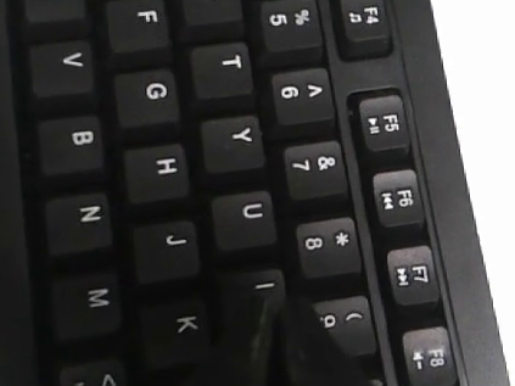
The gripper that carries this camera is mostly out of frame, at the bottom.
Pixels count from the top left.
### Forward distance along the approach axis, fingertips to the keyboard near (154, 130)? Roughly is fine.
Approximately 4 centimetres

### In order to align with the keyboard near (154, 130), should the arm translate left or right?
Left

